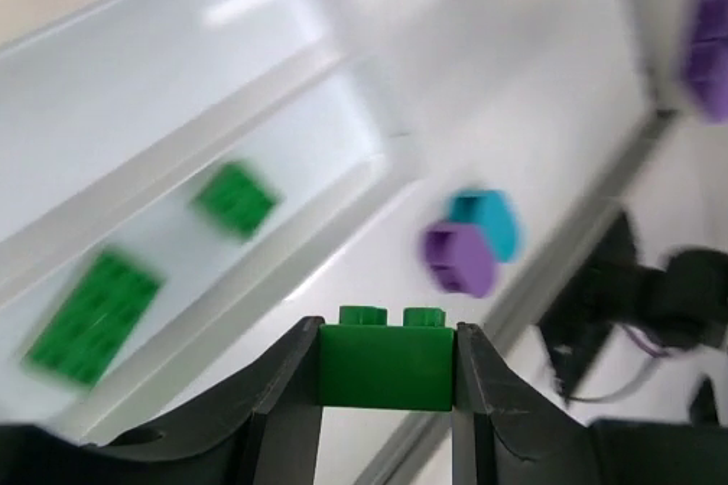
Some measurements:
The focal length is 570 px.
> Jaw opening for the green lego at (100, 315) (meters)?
0.031
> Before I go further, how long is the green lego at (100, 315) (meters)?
0.060
